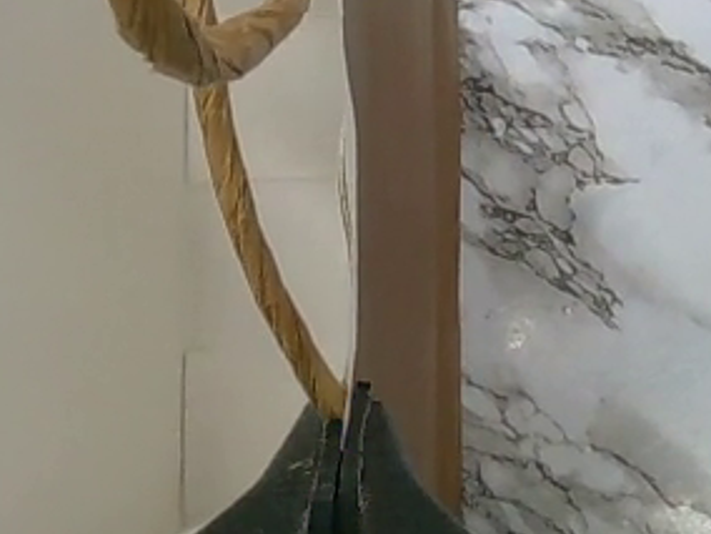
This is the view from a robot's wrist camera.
1. From where the camera is, is the spot at (677, 399) the more distant one compared to the spot at (153, 13)? Reply YES or NO.
YES
2. Depth reading at the spot at (324, 176) (inches)?
10.3
3. Can you measure the spot at (184, 219) to the spot at (113, 256) (inches)?
1.0
4. How do the spot at (113, 256) and the spot at (707, 106) compare, which is closer to the camera?
spot at (113, 256)
5. Measure the straight-line distance from the spot at (707, 106) to the spot at (677, 399). Use inches.
4.6
6. Quick one: depth of the spot at (184, 219) (inches)?
10.2
7. Where along the depth axis is the spot at (176, 407), counting from the camera (inches)?
9.9
